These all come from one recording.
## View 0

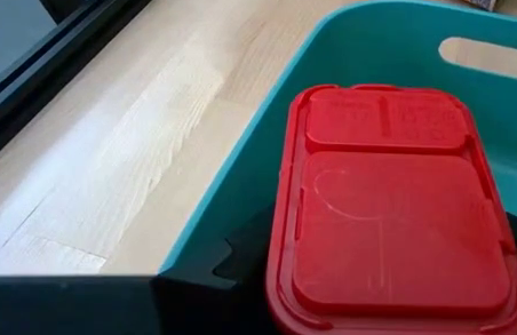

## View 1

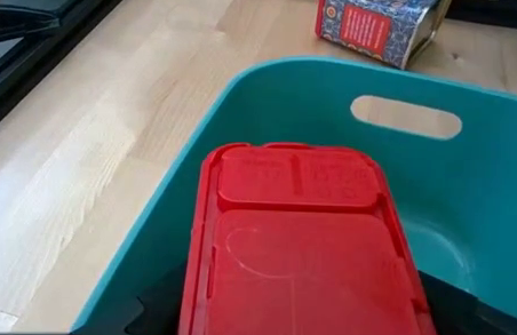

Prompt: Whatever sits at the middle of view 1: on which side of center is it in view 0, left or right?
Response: right

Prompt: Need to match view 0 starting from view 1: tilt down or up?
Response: down

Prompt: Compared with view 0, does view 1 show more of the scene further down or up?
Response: up

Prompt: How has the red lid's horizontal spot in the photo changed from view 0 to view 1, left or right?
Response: left

